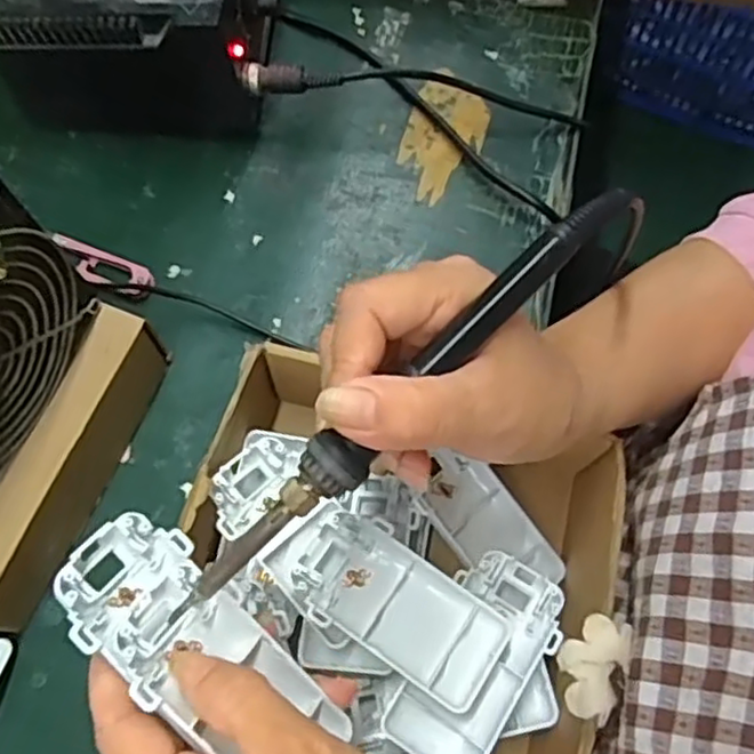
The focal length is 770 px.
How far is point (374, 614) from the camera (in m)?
0.330
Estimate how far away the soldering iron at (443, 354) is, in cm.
26.0
